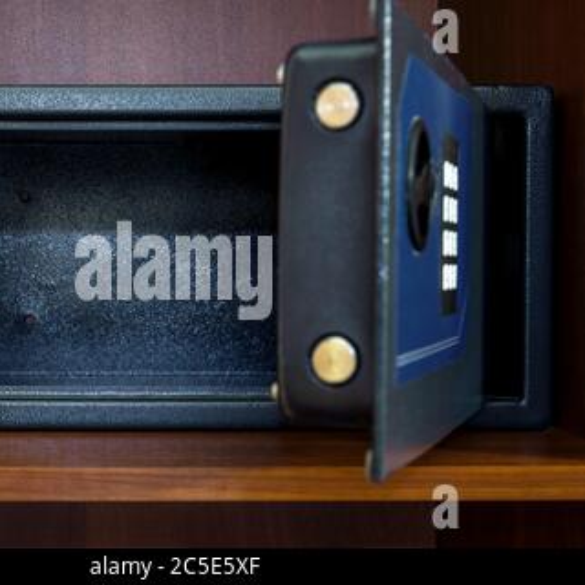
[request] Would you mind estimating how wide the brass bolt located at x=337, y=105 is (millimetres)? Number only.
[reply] 19
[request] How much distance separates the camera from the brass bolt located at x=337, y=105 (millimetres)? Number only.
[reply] 707
